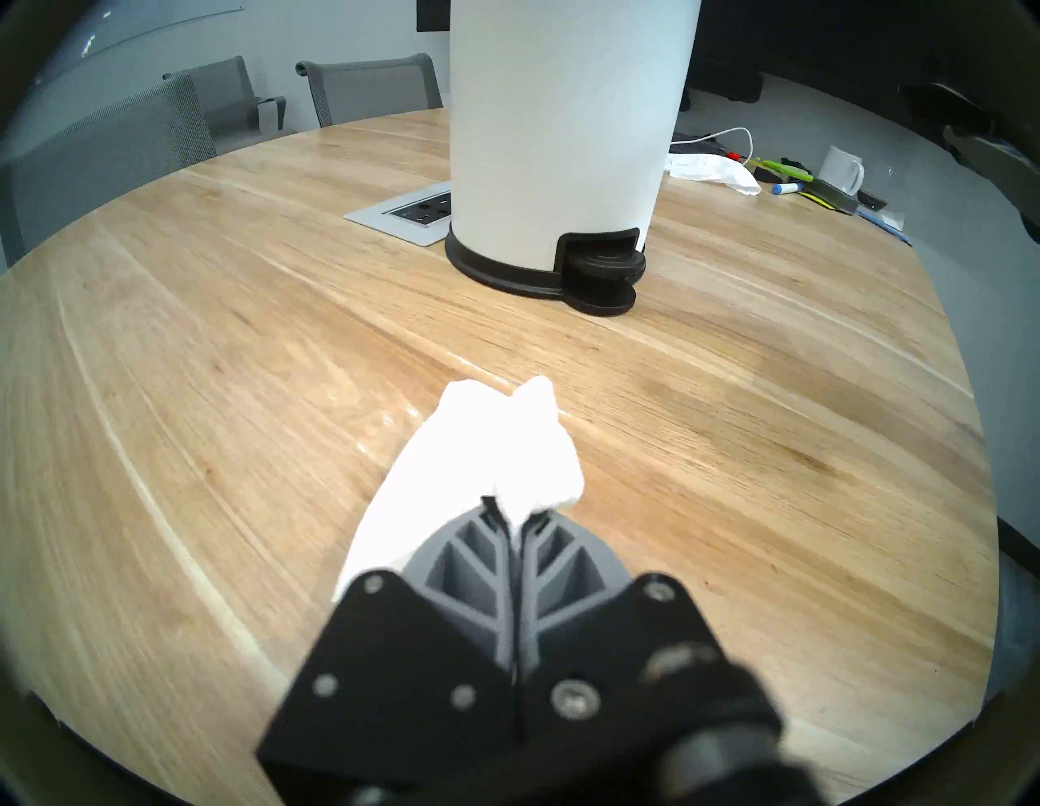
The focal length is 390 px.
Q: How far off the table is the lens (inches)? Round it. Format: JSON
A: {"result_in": 6}
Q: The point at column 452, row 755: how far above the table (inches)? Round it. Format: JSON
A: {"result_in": 4}
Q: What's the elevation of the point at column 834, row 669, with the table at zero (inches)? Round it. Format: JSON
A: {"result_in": 0}
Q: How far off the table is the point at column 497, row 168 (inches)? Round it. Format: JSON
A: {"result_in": 3}
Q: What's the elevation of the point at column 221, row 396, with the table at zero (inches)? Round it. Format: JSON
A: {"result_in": 0}
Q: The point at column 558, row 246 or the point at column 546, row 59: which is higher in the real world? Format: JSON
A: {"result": "point at column 546, row 59"}
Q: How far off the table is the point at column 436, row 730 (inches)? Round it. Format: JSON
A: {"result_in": 4}
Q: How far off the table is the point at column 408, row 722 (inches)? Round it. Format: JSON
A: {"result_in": 4}
